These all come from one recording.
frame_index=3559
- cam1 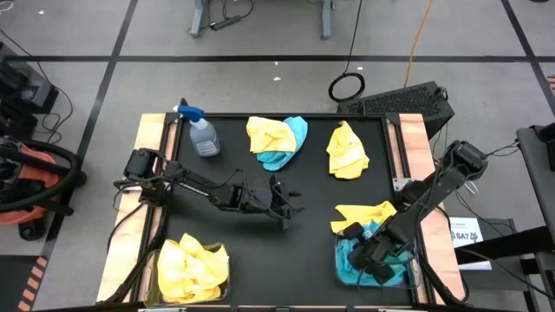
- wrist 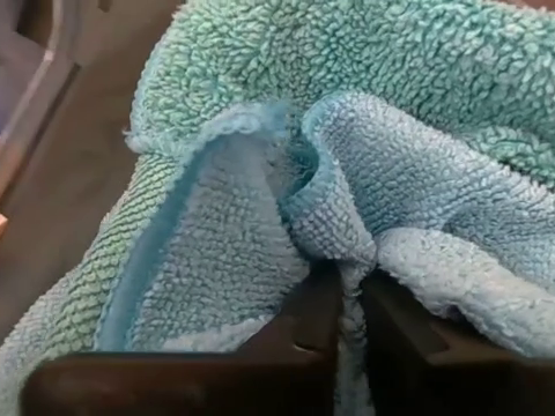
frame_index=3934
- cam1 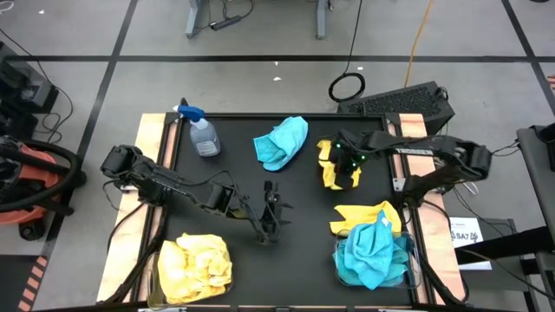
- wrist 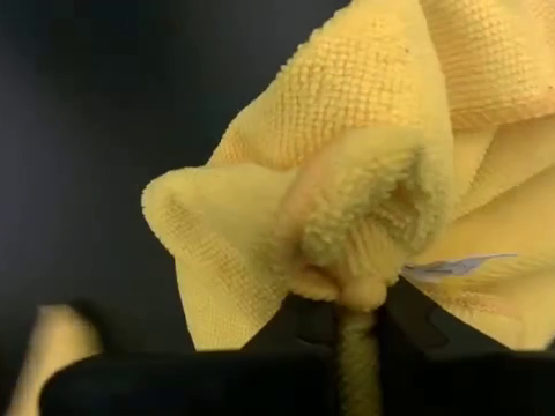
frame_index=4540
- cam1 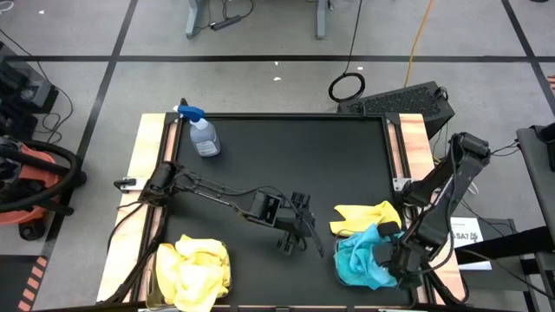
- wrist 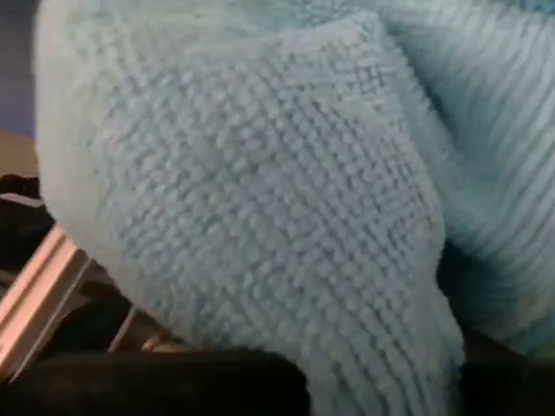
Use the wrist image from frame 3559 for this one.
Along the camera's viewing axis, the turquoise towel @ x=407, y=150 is 0.09 meters out.
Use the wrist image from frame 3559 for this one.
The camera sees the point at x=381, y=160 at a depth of 0.09 meters.
